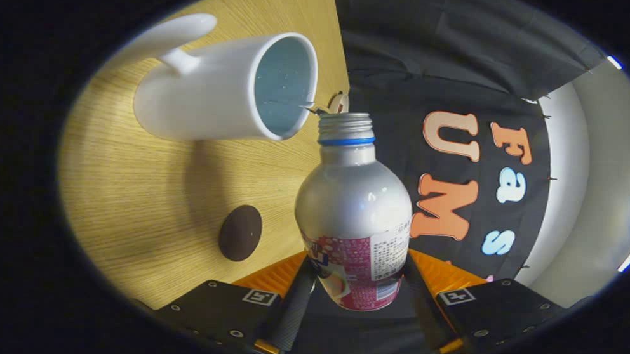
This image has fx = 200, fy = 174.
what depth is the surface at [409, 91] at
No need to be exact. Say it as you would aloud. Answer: seventy-two centimetres
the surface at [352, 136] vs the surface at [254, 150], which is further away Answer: the surface at [254, 150]
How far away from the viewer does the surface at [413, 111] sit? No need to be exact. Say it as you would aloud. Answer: seventy-two centimetres
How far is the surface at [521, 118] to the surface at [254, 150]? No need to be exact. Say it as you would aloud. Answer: one hundred thirteen centimetres
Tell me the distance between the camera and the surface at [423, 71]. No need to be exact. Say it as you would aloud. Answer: sixty-seven centimetres
